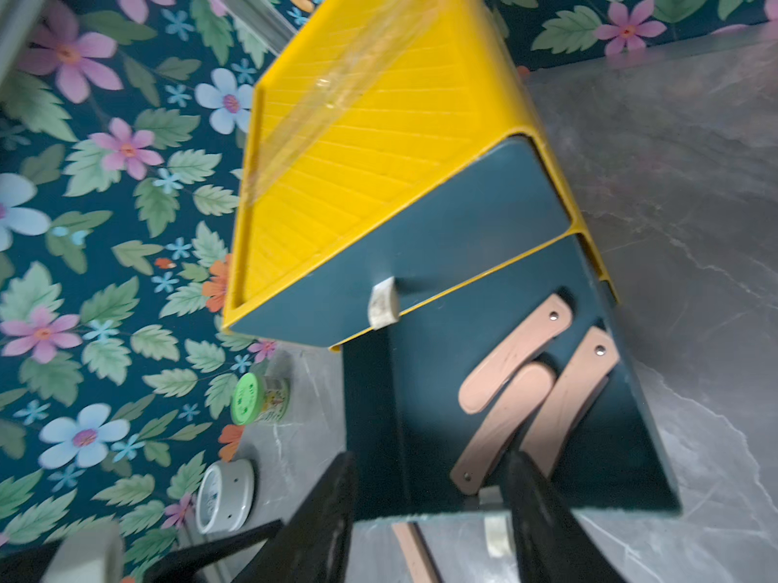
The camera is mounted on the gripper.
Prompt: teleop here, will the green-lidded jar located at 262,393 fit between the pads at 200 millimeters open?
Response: yes

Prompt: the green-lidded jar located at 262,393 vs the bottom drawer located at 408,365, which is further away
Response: the green-lidded jar

